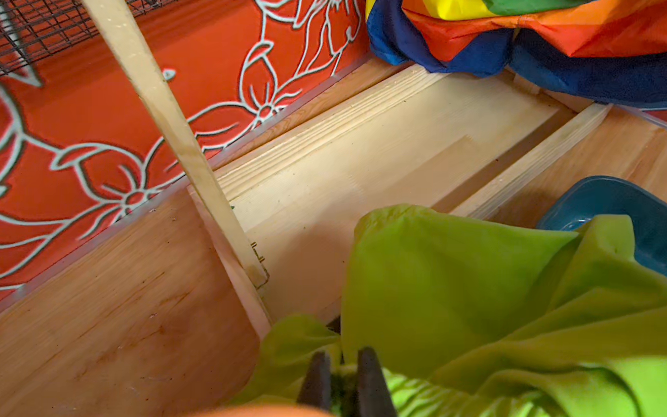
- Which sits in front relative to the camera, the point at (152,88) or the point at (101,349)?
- The point at (152,88).
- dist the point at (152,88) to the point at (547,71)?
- 515 mm.
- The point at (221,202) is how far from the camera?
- 279 mm.
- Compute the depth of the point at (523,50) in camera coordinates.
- 482 mm.
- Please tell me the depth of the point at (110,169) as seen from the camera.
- 440 mm.
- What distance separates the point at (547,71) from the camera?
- 471 mm.
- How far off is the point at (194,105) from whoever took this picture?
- 468 mm.
